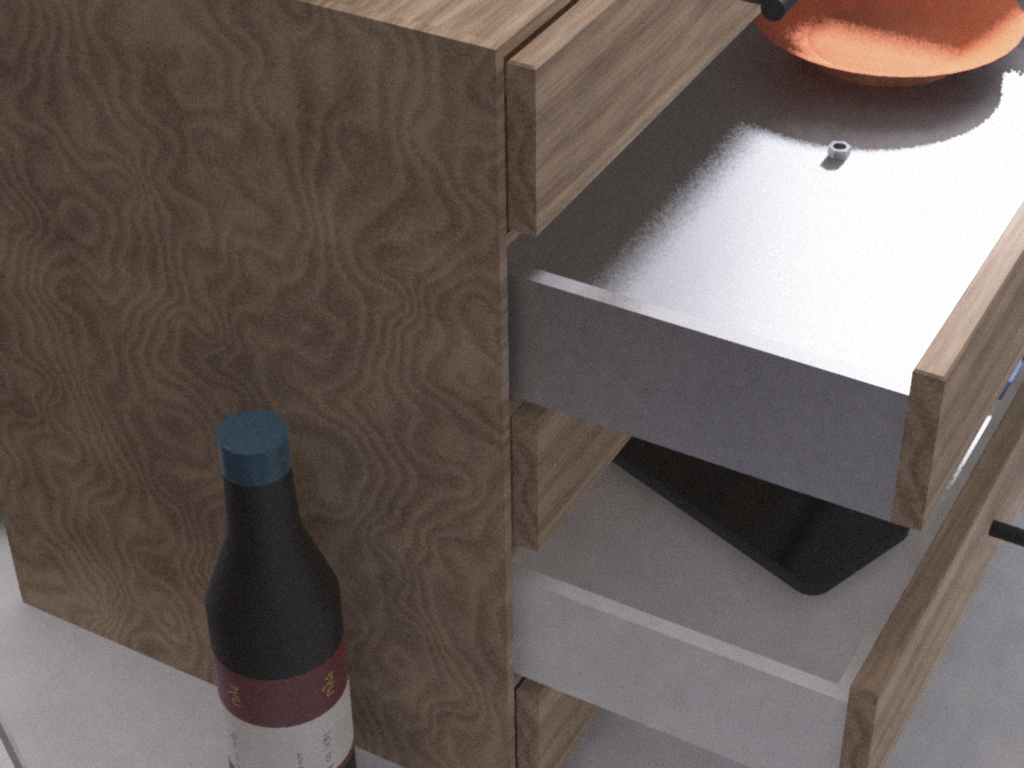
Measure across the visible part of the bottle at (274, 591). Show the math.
Actual span ~ 5.9 cm
Opposite edges: (205, 598), (339, 585)
Span in pixels = sqrt((339 - 205)**2 + (598 - 585)**2) = 135 px
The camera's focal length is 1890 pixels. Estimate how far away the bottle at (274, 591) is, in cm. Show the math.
Depth = focal length * actual span / span in pixels = 1890 * 5.9 / 135 = 82.6 cm
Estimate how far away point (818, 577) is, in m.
0.903
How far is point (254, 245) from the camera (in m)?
0.785
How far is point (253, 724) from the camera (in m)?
0.850
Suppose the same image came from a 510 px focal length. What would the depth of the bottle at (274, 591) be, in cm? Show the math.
Depth = focal length * actual span / span in pixels = 510 * 5.9 / 135 = 22.3 cm
